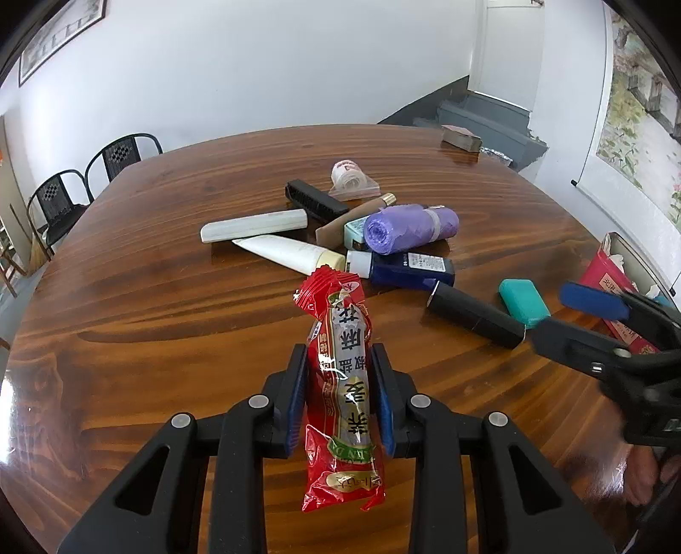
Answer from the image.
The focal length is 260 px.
Prompt: Depth reading at point (403, 367)? Reply in plain English.
Response: I'd estimate 16.0 cm.

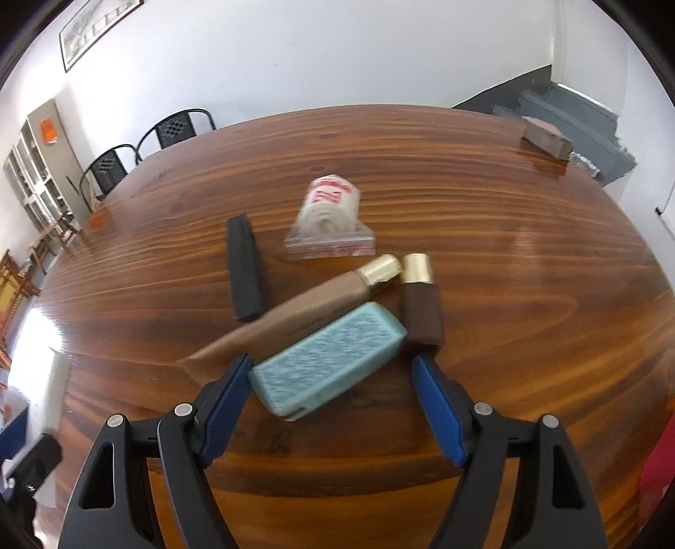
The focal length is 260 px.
Prompt: Depth reading at point (340, 227)? Reply in plain English.
Response: I'd estimate 15.8 cm.

